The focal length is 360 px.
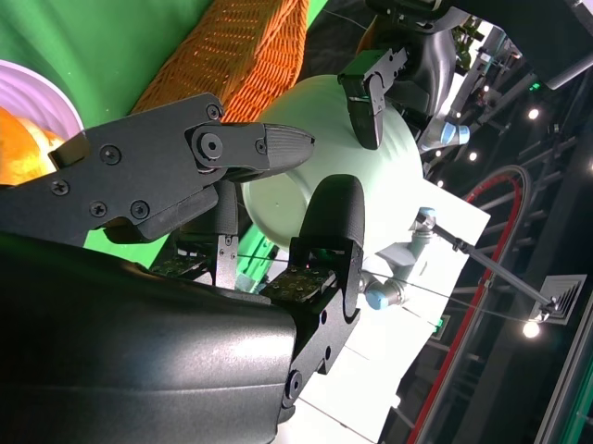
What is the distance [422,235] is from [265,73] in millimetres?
1568

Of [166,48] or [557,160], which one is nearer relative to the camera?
[166,48]

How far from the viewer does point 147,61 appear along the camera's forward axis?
13.28 inches

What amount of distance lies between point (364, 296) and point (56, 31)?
6.429 feet

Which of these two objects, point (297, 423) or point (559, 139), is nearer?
point (297, 423)

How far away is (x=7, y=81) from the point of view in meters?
0.218

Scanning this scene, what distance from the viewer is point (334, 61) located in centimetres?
111.7

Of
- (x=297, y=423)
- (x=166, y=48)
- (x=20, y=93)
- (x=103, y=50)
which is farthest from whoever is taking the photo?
(x=297, y=423)

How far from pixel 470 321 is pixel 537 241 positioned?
1151 millimetres

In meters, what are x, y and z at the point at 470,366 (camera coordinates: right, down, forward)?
(1.824, 1.599, 3.872)

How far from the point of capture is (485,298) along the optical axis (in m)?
4.059

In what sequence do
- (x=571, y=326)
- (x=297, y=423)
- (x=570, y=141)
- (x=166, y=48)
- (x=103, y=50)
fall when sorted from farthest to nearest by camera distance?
(x=570, y=141) > (x=571, y=326) > (x=297, y=423) > (x=166, y=48) > (x=103, y=50)

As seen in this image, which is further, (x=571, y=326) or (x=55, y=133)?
(x=571, y=326)

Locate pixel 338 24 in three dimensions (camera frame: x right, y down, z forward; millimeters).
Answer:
(111, -624, 1122)

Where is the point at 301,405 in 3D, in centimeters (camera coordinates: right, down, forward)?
(-1.1, 102.6, 196.7)

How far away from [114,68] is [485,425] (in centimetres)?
392.5

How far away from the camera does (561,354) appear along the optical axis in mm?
2842

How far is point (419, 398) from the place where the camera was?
434.9 centimetres

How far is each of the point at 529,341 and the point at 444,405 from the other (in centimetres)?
126.3

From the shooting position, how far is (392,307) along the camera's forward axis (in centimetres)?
210.2

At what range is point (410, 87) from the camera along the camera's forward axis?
1.032 feet

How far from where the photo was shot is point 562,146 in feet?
14.102

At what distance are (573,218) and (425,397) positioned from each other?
101.39 inches
